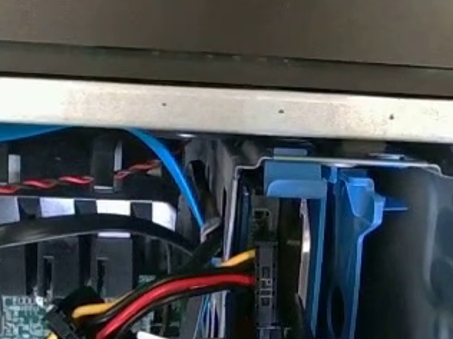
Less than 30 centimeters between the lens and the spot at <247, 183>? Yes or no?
yes
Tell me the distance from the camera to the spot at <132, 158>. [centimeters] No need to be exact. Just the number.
20
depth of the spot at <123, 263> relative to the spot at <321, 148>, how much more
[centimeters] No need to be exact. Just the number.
6
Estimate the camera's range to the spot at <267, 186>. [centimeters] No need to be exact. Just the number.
15
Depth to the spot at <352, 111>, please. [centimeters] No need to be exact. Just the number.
14
